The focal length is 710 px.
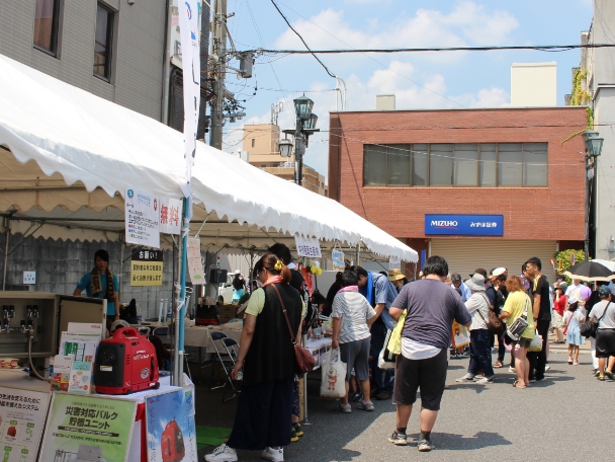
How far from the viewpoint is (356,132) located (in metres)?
29.4

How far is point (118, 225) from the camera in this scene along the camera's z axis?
1056 centimetres

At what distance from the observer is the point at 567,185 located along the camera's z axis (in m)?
27.2

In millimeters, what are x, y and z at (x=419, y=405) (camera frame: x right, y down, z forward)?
(1491, 2327, 9418)

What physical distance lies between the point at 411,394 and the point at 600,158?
70.7 feet

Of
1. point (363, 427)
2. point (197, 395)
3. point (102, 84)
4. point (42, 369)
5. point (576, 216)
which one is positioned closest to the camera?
point (42, 369)

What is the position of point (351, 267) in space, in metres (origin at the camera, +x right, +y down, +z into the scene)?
(0.65, 0.54, 10.44)

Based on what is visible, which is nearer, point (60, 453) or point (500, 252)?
point (60, 453)

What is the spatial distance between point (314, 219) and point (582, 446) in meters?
3.81

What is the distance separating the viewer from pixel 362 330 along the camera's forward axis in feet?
28.6

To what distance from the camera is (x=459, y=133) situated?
28.3m

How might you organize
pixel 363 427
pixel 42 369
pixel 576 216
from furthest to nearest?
pixel 576 216 → pixel 363 427 → pixel 42 369

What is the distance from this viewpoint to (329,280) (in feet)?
55.4

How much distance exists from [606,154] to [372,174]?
351 inches

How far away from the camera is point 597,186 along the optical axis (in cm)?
2601

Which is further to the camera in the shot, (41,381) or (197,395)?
(197,395)

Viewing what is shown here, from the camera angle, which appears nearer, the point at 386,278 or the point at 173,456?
the point at 173,456

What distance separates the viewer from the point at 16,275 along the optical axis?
10721 millimetres

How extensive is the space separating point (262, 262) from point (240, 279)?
12004 millimetres

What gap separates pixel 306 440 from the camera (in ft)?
23.9

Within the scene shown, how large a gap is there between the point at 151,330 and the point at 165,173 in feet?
17.2

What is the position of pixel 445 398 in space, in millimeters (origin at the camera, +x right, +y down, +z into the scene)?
(1952, 2367, 9982)

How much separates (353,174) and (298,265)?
66.4 ft
